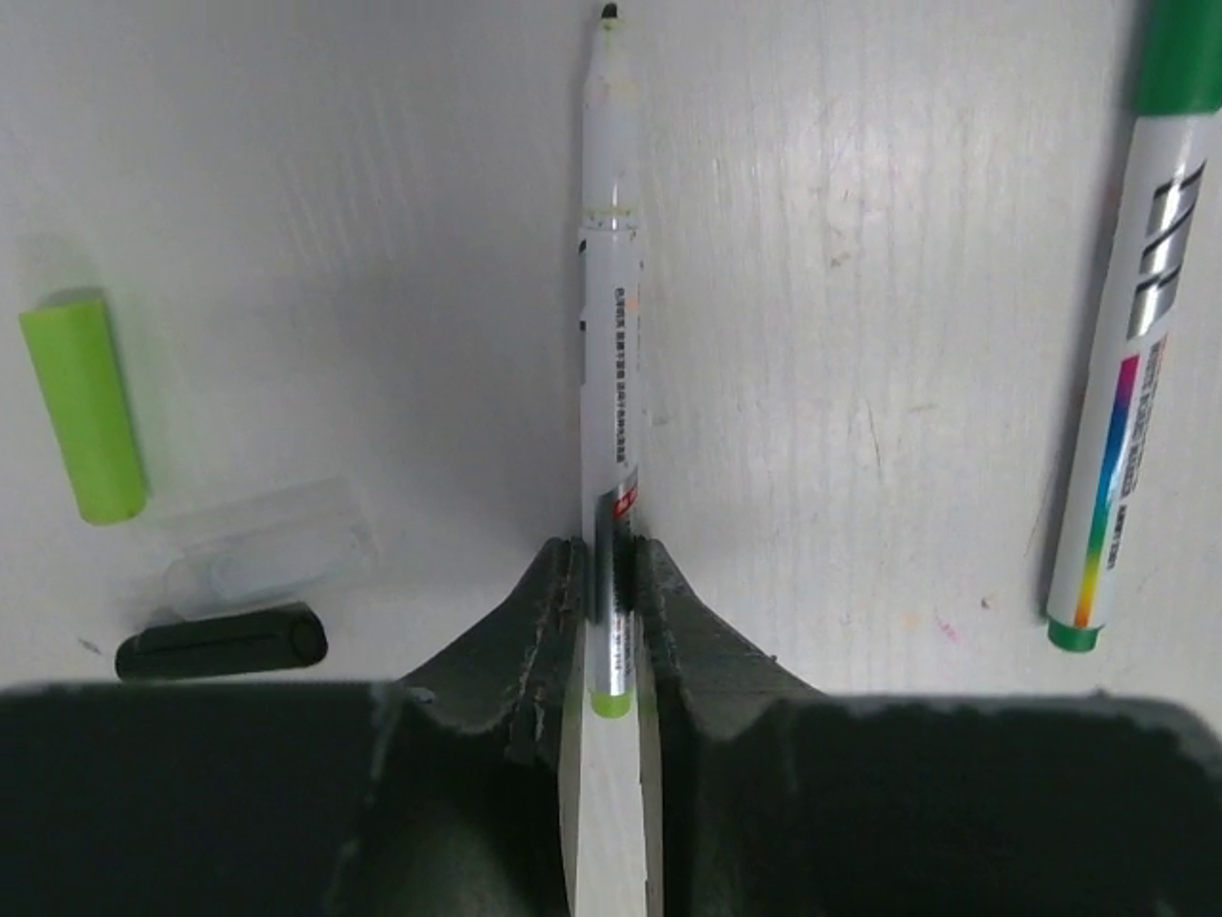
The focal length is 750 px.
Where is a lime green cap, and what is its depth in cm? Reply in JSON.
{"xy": [69, 344], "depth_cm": 12.8}
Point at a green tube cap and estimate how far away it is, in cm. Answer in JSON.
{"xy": [1066, 639], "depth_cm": 15.1}
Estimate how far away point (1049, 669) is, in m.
0.163
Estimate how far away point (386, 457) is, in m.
0.143
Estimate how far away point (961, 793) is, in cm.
3.1
